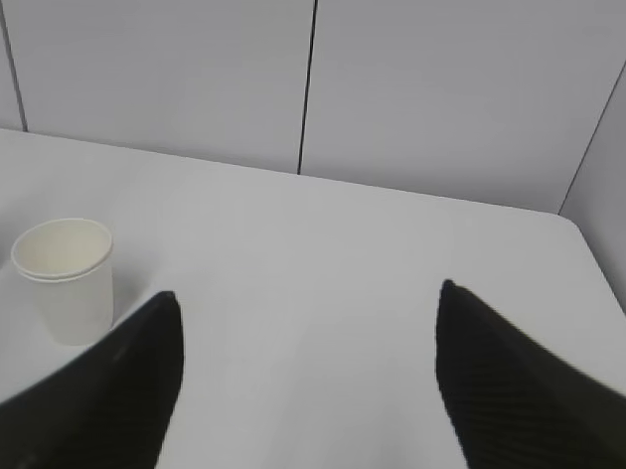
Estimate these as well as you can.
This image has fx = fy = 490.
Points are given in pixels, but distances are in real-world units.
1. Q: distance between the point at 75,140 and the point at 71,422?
Around 72.3 cm, point to point.
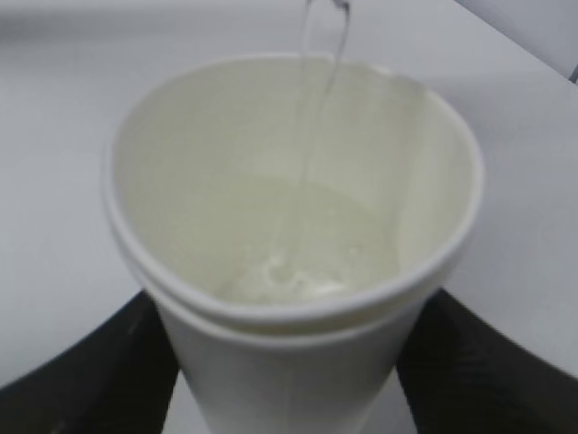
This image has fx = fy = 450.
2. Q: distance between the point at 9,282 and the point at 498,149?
Around 31.0 cm, point to point.
